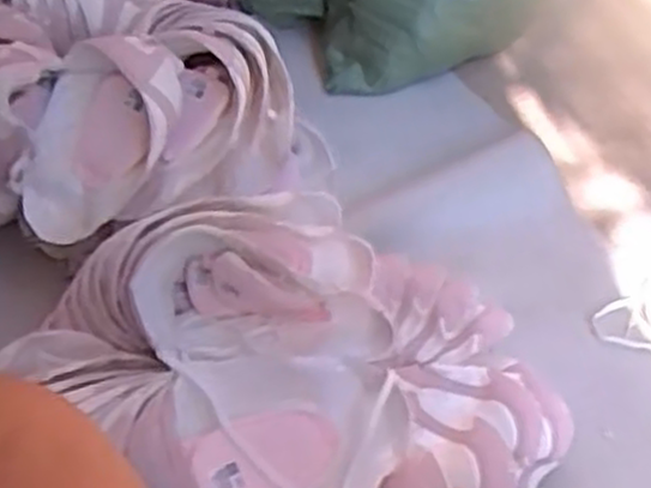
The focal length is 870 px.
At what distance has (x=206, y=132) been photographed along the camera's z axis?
95.8cm

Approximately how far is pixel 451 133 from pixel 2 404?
0.977 meters

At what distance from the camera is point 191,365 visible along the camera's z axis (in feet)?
2.425

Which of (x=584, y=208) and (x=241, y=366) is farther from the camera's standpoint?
(x=584, y=208)

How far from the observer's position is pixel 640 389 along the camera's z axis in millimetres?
923

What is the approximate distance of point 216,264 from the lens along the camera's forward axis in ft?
2.486

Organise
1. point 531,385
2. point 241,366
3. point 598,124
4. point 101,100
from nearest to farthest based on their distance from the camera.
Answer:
point 241,366 → point 531,385 → point 101,100 → point 598,124

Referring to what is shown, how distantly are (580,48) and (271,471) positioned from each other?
914mm

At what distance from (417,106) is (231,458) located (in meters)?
0.686

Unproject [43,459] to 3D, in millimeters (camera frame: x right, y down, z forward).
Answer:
(-76, 59, 259)

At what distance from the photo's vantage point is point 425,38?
1.236 metres

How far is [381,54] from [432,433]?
63.4 cm

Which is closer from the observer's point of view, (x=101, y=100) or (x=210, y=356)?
(x=210, y=356)

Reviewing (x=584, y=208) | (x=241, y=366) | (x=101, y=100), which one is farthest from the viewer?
(x=584, y=208)

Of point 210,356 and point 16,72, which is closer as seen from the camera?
point 210,356

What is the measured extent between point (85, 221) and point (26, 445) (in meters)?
0.681

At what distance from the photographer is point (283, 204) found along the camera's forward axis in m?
0.816

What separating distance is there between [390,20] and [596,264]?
1.466ft

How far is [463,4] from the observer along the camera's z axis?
3.940 ft

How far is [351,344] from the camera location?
74.6 centimetres

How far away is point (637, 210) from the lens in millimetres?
1101

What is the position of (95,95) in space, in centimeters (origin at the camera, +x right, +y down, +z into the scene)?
(-23.8, -15.9, 95.4)

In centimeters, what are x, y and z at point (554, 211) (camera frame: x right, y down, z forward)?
(29.6, -4.2, 109.3)
